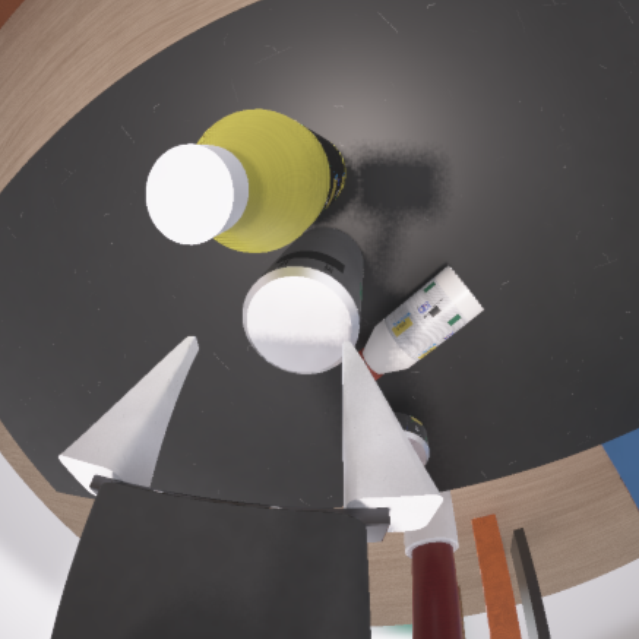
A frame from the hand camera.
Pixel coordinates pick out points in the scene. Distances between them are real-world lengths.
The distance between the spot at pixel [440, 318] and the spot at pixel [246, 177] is 20 centimetres.
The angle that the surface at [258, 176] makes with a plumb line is 28°.
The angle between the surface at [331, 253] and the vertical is 0°.
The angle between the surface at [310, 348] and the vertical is 90°.
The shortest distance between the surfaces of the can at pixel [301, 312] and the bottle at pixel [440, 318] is 3 centimetres.
